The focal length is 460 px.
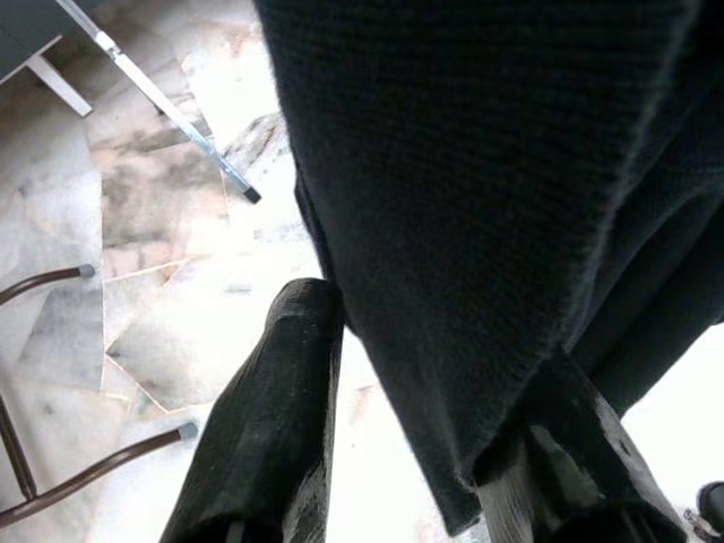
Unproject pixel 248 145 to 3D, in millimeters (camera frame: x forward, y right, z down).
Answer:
(1048, -270, -290)

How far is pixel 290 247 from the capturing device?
898 millimetres

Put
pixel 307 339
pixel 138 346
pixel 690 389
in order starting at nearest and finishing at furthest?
pixel 307 339 < pixel 690 389 < pixel 138 346

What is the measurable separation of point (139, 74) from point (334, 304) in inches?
35.38

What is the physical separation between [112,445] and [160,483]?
124mm

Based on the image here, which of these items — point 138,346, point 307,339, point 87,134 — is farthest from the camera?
point 87,134

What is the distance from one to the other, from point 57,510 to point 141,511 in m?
0.17

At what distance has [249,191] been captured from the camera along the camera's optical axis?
0.96 metres

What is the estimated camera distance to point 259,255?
90.7cm

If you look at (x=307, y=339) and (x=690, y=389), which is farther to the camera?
(x=690, y=389)

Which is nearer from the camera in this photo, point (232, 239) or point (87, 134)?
point (232, 239)

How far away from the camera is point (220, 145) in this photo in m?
1.07

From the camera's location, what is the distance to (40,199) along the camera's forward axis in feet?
3.77

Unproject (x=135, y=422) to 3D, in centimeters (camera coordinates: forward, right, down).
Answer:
(81.9, -41.4, 26.8)

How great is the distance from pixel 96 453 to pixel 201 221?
1.572 feet

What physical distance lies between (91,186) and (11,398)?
50.9 cm

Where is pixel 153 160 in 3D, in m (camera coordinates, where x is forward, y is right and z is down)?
(1.107, -0.515, -0.271)

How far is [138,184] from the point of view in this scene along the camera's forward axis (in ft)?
3.54

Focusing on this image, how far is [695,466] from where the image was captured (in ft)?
2.04

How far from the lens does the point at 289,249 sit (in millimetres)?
897

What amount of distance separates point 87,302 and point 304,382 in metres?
1.07

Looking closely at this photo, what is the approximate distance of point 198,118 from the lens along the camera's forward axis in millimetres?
1133

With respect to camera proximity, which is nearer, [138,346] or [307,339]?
[307,339]
